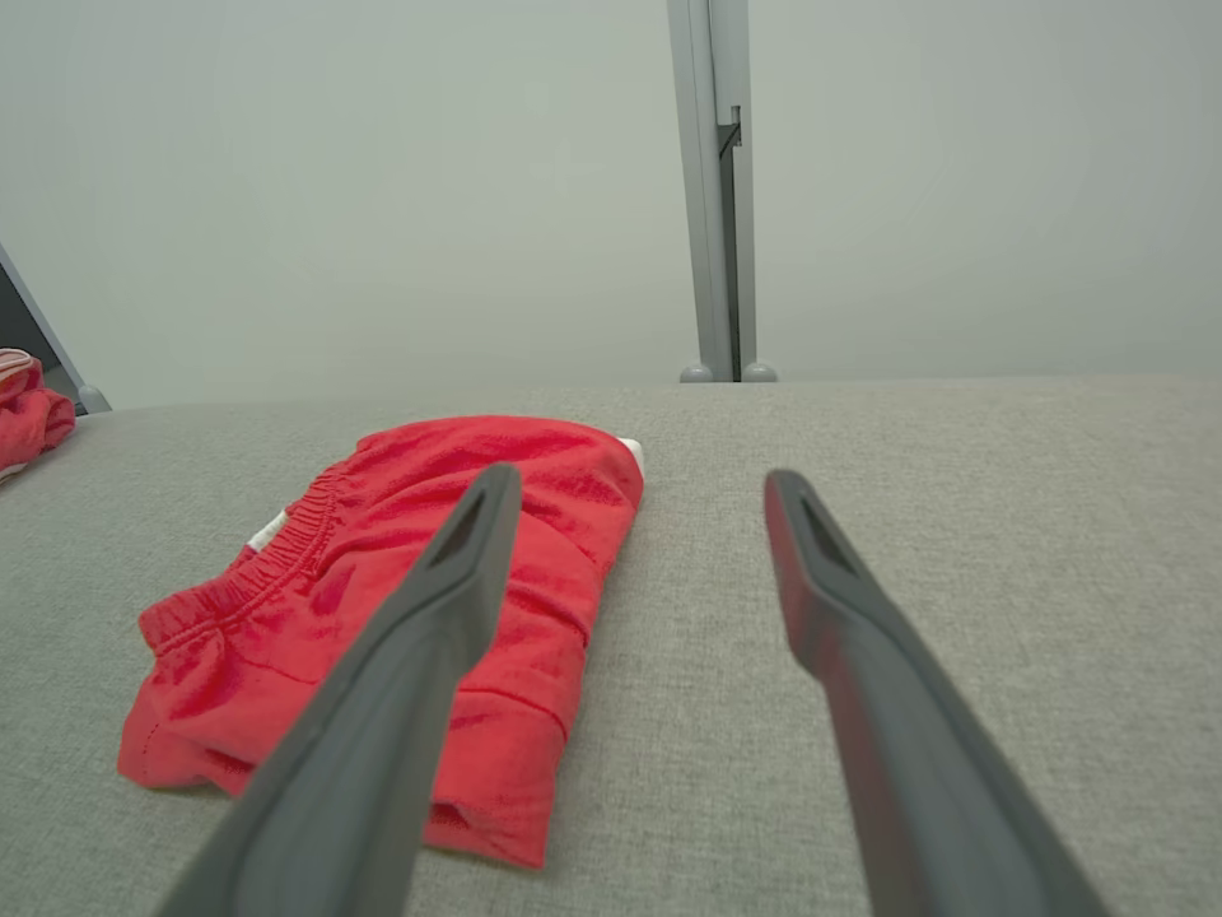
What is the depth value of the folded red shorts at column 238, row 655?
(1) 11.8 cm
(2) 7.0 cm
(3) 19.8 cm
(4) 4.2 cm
(3) 19.8 cm
